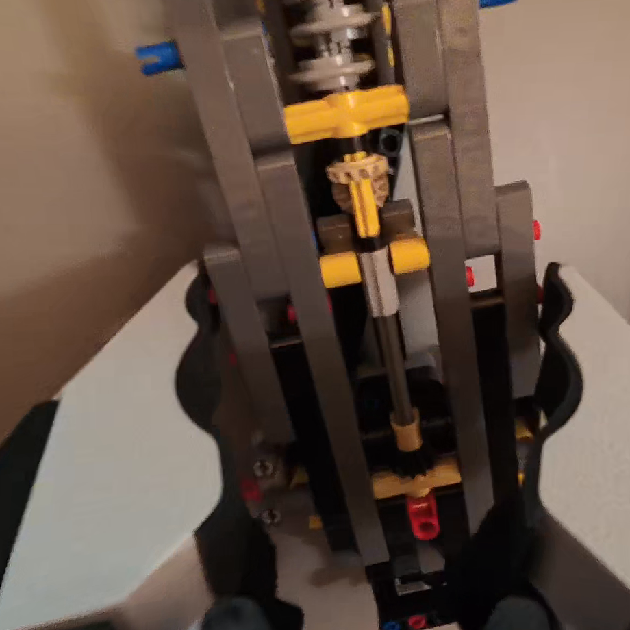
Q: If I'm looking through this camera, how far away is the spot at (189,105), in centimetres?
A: Approximately 15.0 cm.
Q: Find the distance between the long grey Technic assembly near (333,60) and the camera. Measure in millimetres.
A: Approximately 107 mm.
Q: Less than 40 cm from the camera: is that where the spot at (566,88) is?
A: Yes.
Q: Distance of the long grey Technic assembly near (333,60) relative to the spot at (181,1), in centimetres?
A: Approximately 2.8 cm.
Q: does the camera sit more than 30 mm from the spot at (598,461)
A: Yes.
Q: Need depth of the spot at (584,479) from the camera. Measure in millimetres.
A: Approximately 71 mm.
